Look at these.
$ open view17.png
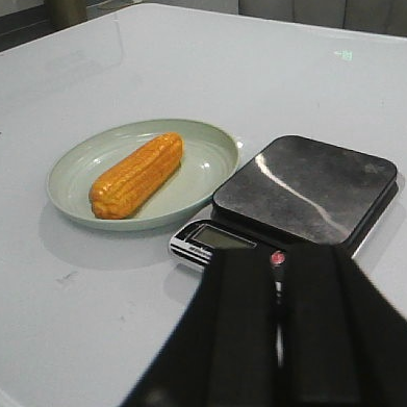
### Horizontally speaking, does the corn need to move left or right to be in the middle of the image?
Right.

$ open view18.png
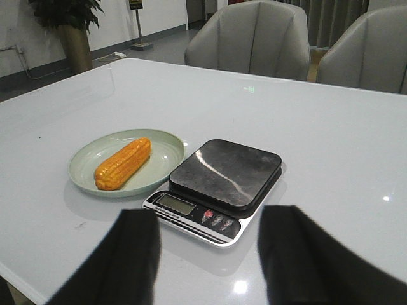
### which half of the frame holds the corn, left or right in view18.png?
Left.

